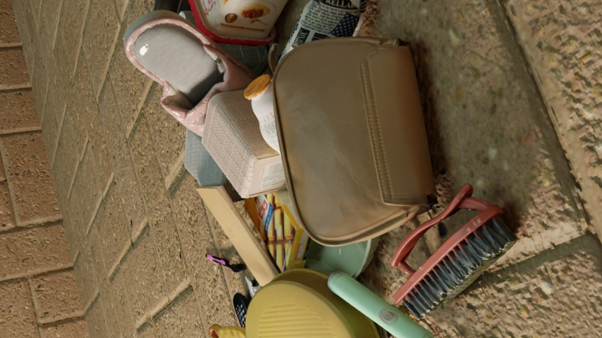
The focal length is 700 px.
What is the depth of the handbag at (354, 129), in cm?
69.8
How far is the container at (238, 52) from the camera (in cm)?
96.2
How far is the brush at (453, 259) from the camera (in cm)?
63.6
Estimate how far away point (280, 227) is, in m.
0.903
